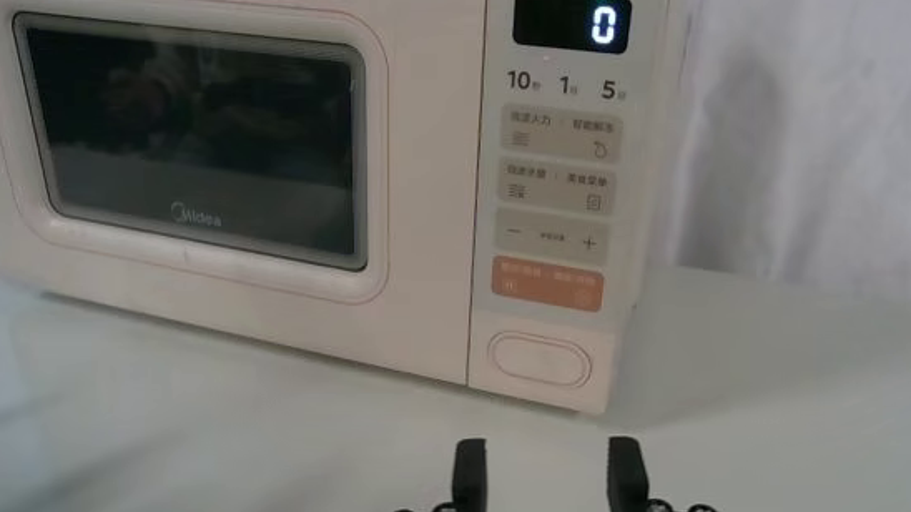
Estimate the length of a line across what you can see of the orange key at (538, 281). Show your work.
True span ≈ 5.8 cm
Endpoints: (495, 273), (602, 293)
Span in the image = sqrt((602 - 495)^2 + (293 - 273)^2) = 109 px
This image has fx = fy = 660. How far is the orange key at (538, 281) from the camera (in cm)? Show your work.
Distance from the camera = focal length * true span / span in the image = 660 * 5.8 / 109 = 35.1 cm
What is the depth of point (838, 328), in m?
0.516
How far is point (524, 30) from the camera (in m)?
0.301
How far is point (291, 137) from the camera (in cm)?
36.1
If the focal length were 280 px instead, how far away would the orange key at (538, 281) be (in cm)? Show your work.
Distance from the camera = focal length * true span / span in the image = 280 * 5.8 / 109 = 14.9 cm
